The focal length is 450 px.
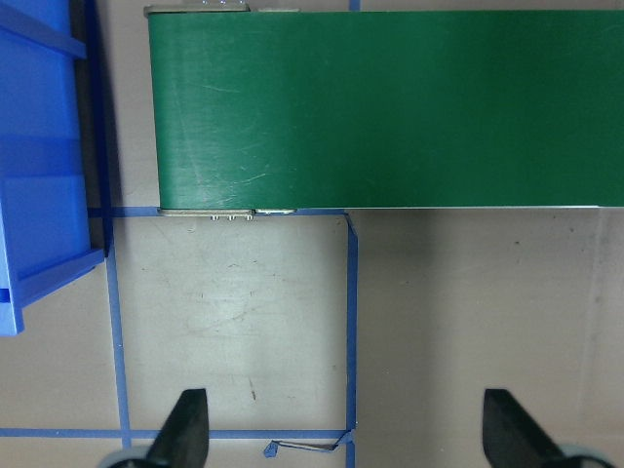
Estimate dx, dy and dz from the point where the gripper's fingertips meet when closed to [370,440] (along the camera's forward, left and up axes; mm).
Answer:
(323, -48, -161)

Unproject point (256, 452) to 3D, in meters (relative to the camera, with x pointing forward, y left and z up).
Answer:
(0.487, 0.062, -0.234)

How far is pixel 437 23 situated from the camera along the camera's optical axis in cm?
34.6

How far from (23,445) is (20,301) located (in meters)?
0.27

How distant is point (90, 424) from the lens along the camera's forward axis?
1.586 ft

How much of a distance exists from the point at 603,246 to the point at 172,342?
1.451ft

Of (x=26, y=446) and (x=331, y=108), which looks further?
(x=26, y=446)

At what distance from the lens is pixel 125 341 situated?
1.532 ft

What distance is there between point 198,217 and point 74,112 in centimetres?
14.6

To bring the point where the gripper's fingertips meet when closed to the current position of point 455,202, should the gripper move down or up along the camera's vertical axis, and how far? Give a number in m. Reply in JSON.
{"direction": "up", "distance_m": 0.085}

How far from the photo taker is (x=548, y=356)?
0.46 metres

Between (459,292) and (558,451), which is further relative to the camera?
(459,292)

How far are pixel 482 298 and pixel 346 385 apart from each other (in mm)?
165

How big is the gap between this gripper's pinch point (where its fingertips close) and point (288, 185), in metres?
0.23

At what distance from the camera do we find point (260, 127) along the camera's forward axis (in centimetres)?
36.1

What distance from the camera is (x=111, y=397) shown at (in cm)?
47.8

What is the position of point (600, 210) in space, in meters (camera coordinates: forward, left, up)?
(0.437, -0.277, 0.025)

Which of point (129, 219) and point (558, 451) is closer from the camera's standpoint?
point (558, 451)

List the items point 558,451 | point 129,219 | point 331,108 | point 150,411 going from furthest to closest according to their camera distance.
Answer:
point 150,411 > point 129,219 > point 331,108 > point 558,451

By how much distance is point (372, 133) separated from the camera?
0.36 meters

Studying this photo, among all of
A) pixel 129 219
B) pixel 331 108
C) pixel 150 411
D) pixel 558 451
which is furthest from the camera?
pixel 150 411

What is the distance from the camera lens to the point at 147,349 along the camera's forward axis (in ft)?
1.54

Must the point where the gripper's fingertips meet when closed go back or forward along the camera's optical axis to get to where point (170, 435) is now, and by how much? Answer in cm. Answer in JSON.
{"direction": "back", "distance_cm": 4.4}

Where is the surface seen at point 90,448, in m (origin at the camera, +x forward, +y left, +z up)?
(0.488, 0.243, -0.230)

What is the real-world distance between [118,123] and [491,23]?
1.102 feet

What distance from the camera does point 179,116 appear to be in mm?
360

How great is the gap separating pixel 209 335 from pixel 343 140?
24.4 centimetres
